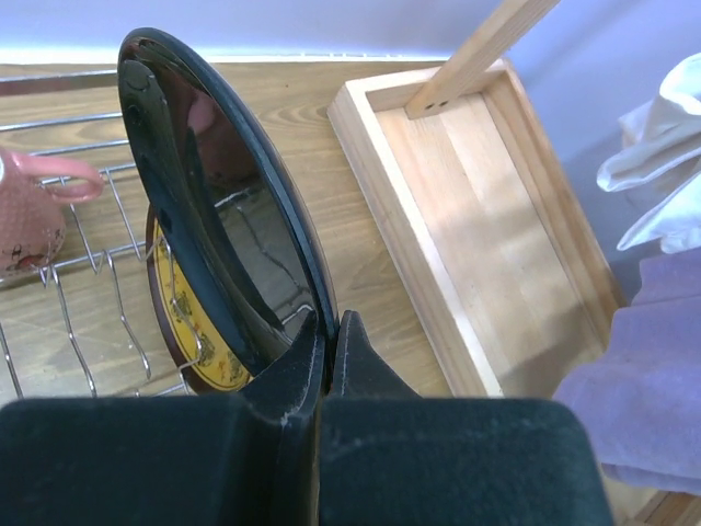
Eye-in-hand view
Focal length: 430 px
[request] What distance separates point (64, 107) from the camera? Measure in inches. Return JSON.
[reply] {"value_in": 14}
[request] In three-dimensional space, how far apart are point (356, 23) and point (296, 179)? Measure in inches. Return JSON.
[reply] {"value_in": 7}
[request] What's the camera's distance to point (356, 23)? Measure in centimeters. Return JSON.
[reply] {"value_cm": 45}
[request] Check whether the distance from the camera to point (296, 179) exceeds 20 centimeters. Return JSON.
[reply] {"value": true}
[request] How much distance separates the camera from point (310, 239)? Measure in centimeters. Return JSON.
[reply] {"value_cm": 12}
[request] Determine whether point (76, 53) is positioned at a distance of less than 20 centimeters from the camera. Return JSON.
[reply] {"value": false}
